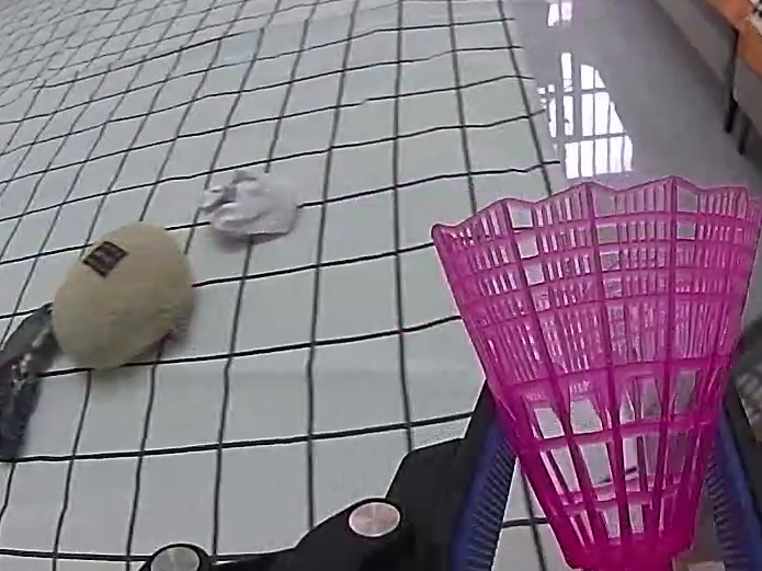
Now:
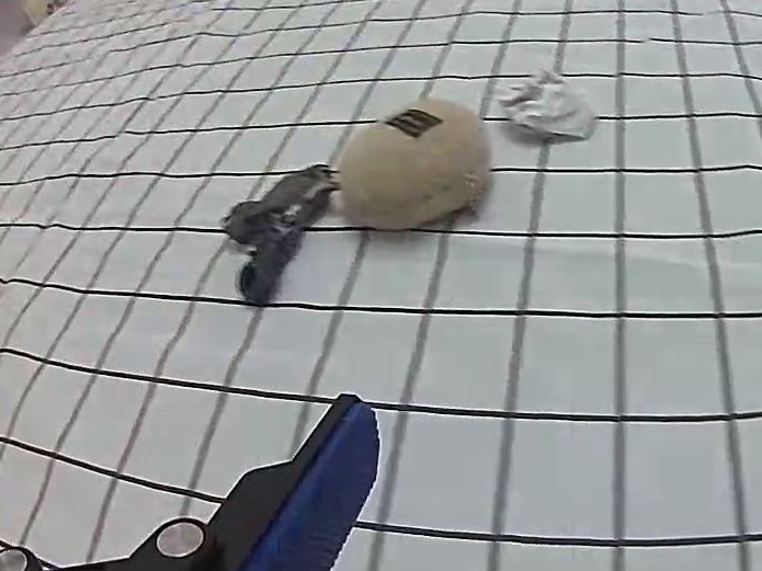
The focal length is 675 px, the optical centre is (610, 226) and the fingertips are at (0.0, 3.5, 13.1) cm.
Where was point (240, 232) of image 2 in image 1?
out of view
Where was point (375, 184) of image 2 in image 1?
[78, 330]
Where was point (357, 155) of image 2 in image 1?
[61, 301]
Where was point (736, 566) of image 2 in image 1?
out of view
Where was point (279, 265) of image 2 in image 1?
[21, 418]
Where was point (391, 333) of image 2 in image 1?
[115, 480]
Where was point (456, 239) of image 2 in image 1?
[164, 370]
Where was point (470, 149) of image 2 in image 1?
[161, 277]
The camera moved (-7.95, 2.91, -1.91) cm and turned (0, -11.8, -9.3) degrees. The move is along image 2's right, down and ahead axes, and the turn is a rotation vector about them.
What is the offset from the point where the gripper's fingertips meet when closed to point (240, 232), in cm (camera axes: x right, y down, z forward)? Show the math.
Match in image 1: out of view, so can't triangulate
Estimated depth: about 28.6 cm
Right of the camera: about -17.6 cm
Down from the camera: about 0.3 cm
Offset = (right, down, depth) - fingertips = (-17.6, 0.3, 28.6) - (0.0, 3.5, 13.1) = (-17.6, -3.2, 15.5) cm
If I closed now, would that point be between the fingertips? no
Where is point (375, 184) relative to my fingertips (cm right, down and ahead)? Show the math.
Match in image 1: (78, 330)
Lens distortion: too large to triangulate
Estimated depth: about 27.9 cm
Right of the camera: about -10.2 cm
Down from the camera: about -1.8 cm
Offset = (right, down, depth) - fingertips = (-10.2, -1.8, 27.9) - (0.0, 3.5, 13.1) = (-10.2, -5.3, 14.8) cm
If I closed now, would that point be between the fingertips? no
